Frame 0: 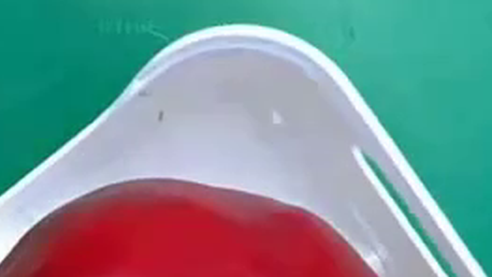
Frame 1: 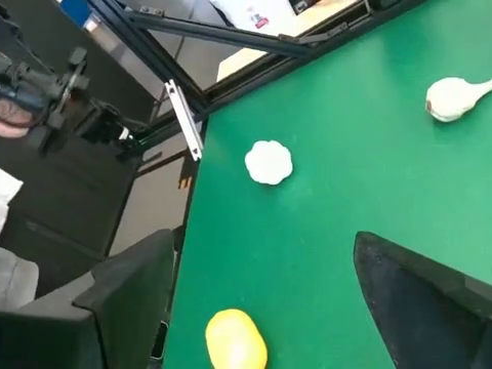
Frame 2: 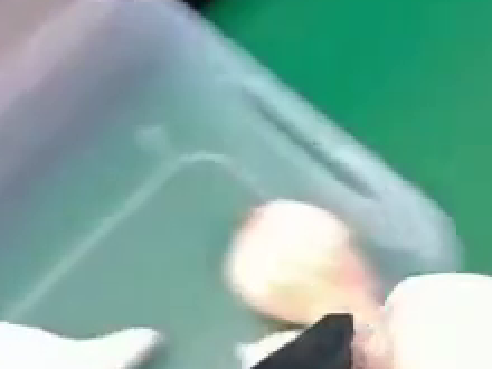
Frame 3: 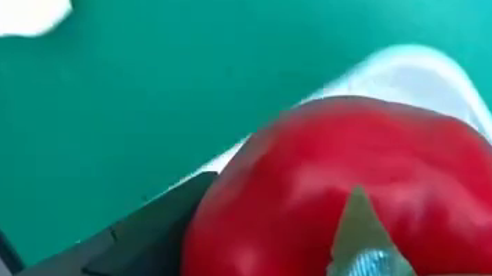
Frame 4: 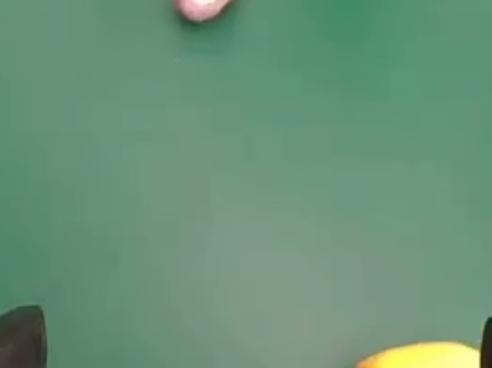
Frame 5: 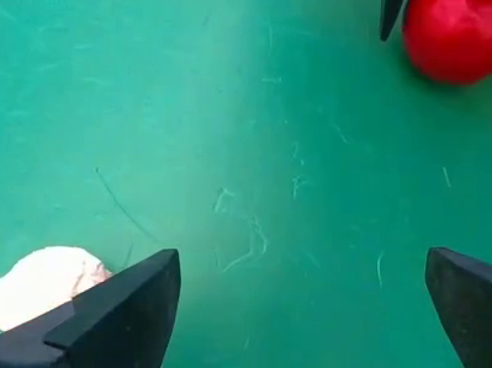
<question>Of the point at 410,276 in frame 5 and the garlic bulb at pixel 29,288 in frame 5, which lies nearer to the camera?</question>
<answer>the garlic bulb at pixel 29,288 in frame 5</answer>
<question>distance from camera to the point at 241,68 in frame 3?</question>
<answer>9.5 in</answer>
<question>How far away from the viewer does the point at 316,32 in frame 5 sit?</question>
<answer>10.0 in</answer>
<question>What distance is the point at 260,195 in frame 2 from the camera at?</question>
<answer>11.2 in</answer>
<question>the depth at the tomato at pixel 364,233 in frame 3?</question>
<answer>2.5 in</answer>
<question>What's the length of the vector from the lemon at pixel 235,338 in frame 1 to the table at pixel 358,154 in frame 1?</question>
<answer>9.7 in</answer>
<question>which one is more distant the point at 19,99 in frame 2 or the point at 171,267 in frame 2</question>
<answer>the point at 171,267 in frame 2</answer>
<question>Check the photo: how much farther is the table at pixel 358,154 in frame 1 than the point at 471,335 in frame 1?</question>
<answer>13.2 in</answer>
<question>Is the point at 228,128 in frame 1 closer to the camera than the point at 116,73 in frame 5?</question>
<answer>no</answer>
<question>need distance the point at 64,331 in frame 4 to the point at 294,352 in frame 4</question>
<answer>4.8 in</answer>
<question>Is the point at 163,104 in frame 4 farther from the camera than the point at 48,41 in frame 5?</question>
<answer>yes</answer>
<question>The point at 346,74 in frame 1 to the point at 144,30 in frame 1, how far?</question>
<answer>13.0 in</answer>
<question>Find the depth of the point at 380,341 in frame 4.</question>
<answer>12.3 in</answer>
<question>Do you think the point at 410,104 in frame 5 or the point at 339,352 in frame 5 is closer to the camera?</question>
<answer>the point at 339,352 in frame 5</answer>
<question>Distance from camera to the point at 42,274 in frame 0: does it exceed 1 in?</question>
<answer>yes</answer>
